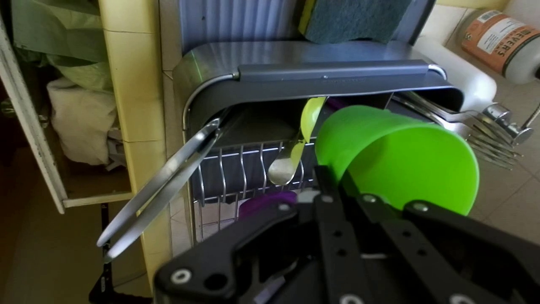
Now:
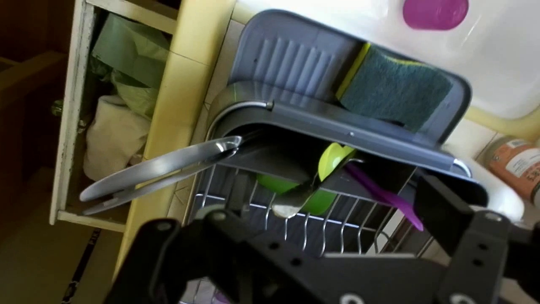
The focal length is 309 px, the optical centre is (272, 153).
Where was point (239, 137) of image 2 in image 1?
[217, 119]
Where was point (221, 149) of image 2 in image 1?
[203, 137]
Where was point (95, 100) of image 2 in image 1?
[44, 89]
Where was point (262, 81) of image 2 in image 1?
[218, 39]
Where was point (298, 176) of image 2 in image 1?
[281, 132]
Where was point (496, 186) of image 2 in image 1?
[470, 74]
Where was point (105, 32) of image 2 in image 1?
[17, 16]
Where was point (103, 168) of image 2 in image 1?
[85, 149]
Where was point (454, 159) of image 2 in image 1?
[429, 65]
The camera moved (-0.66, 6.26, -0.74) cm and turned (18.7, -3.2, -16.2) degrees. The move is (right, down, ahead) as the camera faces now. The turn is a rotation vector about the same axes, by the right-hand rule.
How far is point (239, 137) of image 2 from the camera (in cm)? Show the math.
Match in image 1: (217, 119)
Lens distortion: small
With the camera's turn undone = (217, 119) rotated by (-18.7, 3.2, 16.2) degrees = (231, 208)
Disparity in y = 208 - 137 = 71 px
Pixels from centre = 208 - 153 = 55 px
Depth = (focal length × move down - pixels from centre × move ahead) / disparity = (309 × 6.26 - 55 × (-0.74)) / 71 = (1934.34 - (-40.7)) / 71 = 1975.04 / 71 = 27.8 cm
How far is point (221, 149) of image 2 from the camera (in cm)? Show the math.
Match in image 1: (203, 137)
Lens distortion: small
With the camera's turn undone = (203, 137) rotated by (-18.7, 3.2, 16.2) degrees = (212, 221)
Disparity in y = 221 - 149 = 72 px
Pixels from centre = 221 - 153 = 68 px
Depth = (focal length × move down - pixels from centre × move ahead) / disparity = (309 × 6.26 - 68 × (-0.74)) / 72 = (1934.34 - (-50.32)) / 72 = 1984.66 / 72 = 27.6 cm
